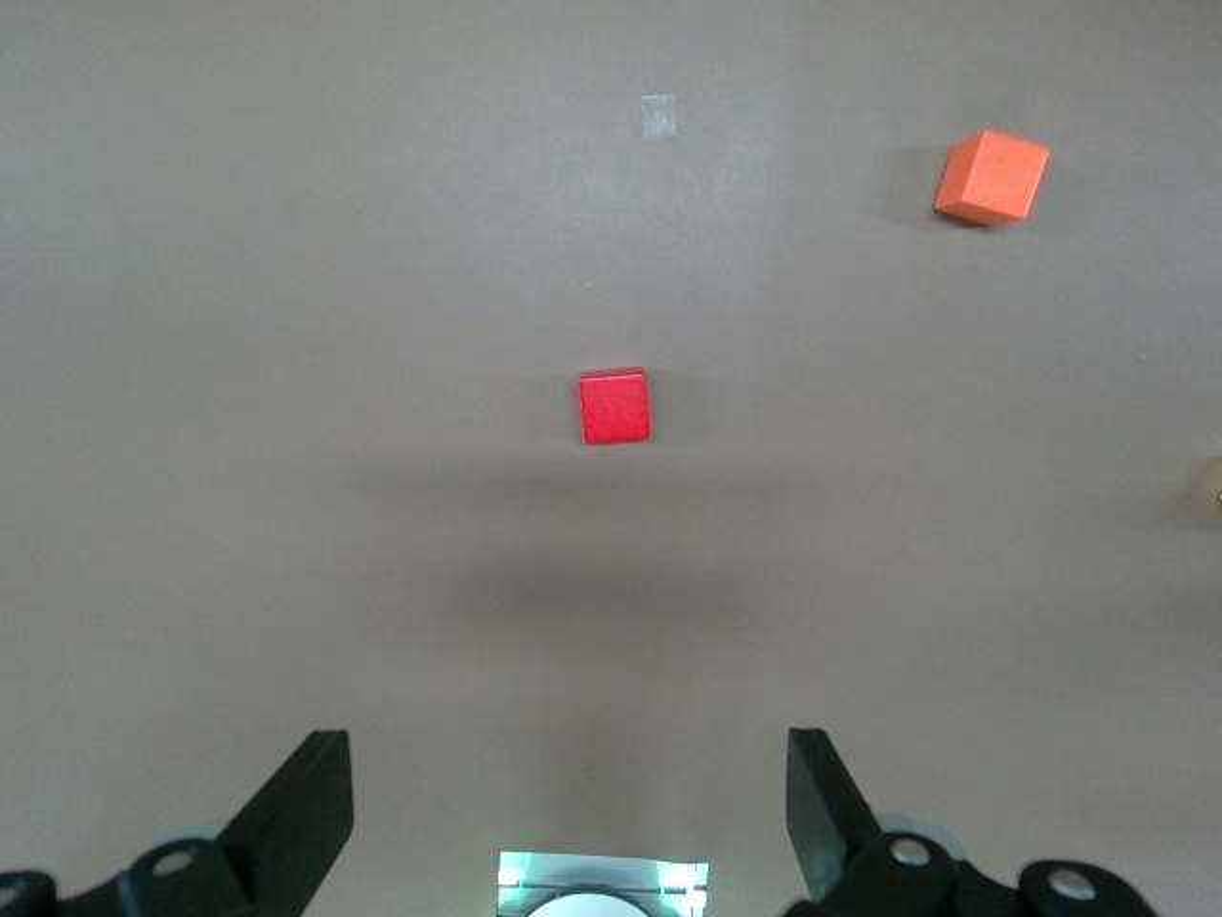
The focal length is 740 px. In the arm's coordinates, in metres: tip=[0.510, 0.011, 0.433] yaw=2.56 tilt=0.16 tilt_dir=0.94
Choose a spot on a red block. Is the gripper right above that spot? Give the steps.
Red block: pixel (613, 396)
Where the gripper would land: (606, 418)
Error right in the picture ~ 0.006 m
Error up in the picture ~ 0.016 m
Picture right, in the arm's axes = (cos(yaw), sin(yaw)) = (cos(2.56), sin(2.56)) = (-0.836, 0.549)
Picture up, in the arm's axes = (-sin(yaw), cos(yaw)) = (-0.549, -0.836)
Move = error right * picture right + error up * picture up = 0.006 * (-0.836, 0.549) + 0.016 * (-0.549, -0.836) = (-0.014, -0.010) m
Target = tip + move = (0.510, 0.011) + (-0.014, -0.010) = (0.496, 0.001) m
Length of the move = sqrt((-0.014)**2 + (-0.010)**2) = 0.017 m
Lined up (within 0.02 m)? 0.017 < 0.02, so yes
